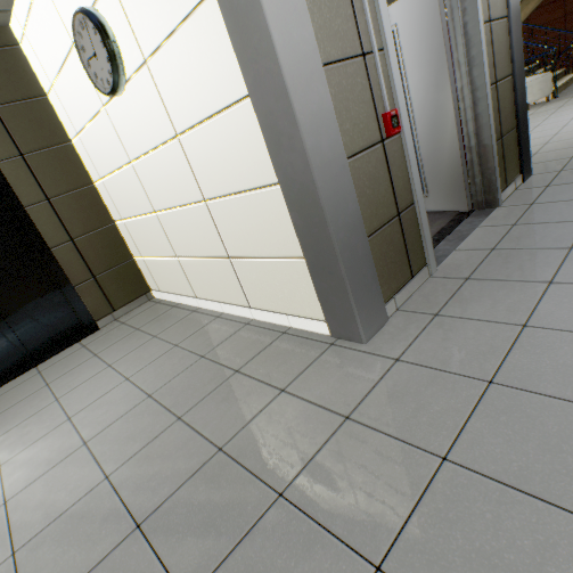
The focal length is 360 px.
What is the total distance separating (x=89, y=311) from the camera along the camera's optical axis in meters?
4.44

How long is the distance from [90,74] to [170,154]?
0.99 meters

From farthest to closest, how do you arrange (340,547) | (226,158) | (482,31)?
1. (482,31)
2. (226,158)
3. (340,547)

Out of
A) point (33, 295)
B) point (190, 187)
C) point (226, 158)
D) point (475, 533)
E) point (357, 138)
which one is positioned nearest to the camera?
point (475, 533)

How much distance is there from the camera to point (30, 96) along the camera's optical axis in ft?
13.0

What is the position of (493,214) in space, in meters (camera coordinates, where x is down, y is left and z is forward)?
(-0.69, -2.01, 3.62)

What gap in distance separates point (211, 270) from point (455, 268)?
2.11 m

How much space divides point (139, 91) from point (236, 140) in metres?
1.09

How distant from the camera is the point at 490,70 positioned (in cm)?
343

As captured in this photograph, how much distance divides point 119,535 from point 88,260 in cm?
356

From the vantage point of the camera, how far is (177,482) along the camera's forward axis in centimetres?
183

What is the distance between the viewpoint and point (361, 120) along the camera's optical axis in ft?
7.39

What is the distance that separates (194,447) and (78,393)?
5.58 ft

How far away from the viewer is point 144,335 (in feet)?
12.6

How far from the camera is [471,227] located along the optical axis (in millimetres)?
3530

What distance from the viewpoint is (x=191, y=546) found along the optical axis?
4.89 ft

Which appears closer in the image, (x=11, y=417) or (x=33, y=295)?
(x=11, y=417)

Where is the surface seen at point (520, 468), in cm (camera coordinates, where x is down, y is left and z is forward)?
(68, -86, 135)

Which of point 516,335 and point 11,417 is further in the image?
point 11,417

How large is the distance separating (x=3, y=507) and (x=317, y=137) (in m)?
2.80

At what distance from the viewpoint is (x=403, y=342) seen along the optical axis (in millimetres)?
2267

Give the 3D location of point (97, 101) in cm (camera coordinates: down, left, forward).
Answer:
(-168, 173, 333)

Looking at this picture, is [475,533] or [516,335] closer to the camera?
[475,533]
